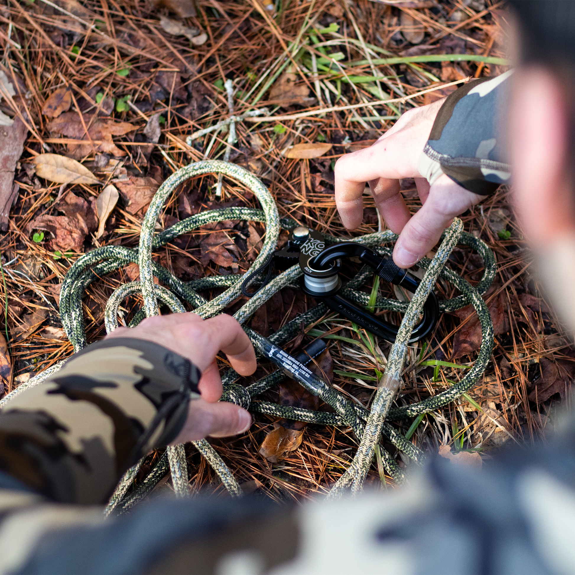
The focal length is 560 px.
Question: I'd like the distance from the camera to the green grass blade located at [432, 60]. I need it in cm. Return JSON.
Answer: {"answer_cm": 55.2}

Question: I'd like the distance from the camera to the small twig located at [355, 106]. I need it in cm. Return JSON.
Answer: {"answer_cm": 52.8}

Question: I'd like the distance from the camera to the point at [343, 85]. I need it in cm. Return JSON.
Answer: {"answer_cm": 55.3}

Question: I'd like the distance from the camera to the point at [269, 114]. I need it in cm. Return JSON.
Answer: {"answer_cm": 53.7}

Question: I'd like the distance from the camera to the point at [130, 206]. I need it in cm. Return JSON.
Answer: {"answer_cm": 50.1}

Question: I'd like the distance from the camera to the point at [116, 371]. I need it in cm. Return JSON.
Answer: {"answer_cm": 29.2}

